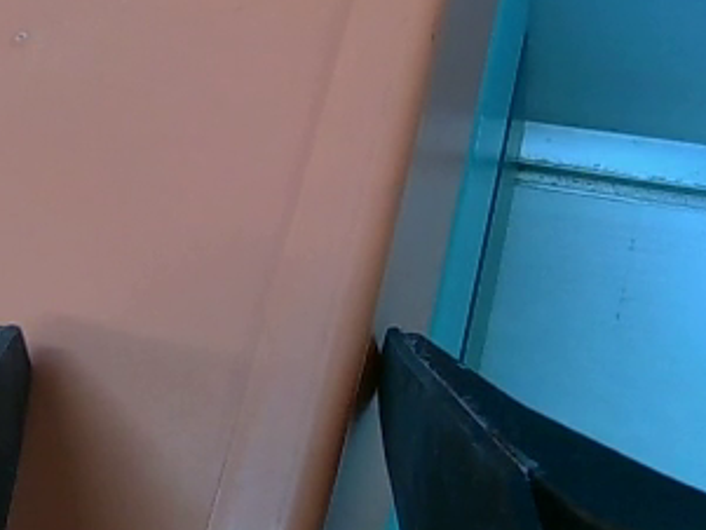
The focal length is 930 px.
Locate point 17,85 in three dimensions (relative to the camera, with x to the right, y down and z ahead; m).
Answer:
(-0.062, -0.034, 0.164)

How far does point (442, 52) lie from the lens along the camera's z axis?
16.2 cm

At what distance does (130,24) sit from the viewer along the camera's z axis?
16.5 centimetres

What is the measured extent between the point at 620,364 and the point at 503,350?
4.2 centimetres

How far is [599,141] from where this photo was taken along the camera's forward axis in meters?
0.414

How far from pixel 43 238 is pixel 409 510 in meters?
0.075

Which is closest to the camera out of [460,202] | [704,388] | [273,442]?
[273,442]

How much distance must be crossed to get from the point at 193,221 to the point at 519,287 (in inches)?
10.08

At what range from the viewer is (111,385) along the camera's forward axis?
0.140 meters

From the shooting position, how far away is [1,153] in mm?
160

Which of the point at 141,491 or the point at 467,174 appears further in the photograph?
the point at 467,174

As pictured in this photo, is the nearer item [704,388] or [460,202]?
[460,202]

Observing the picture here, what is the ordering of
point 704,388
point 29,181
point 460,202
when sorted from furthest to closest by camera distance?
1. point 704,388
2. point 460,202
3. point 29,181

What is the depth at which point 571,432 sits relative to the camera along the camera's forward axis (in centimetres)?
10.2

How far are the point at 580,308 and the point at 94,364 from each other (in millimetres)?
270

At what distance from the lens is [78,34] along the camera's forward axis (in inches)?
6.55

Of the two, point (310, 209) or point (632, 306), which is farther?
point (632, 306)

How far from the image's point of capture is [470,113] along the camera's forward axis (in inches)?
8.01

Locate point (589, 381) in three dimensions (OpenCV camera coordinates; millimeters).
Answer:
(87, 43, 368)

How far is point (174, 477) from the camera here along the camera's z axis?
0.132 metres

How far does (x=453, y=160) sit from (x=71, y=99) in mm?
77

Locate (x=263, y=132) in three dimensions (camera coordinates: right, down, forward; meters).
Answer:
(-0.015, -0.022, 0.152)

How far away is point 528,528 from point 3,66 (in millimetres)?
131
